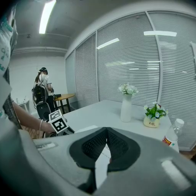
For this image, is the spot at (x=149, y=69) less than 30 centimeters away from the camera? no
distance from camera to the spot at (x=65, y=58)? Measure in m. Depth: 2.434 meters.
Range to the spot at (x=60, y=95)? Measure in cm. Close to 174.3 centimeters.
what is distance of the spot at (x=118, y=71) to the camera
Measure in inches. Close to 34.3 inches.
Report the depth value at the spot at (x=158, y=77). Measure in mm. I'd estimate 481 millimeters.
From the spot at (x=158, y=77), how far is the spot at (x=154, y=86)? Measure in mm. Straight line: 134 millimeters.
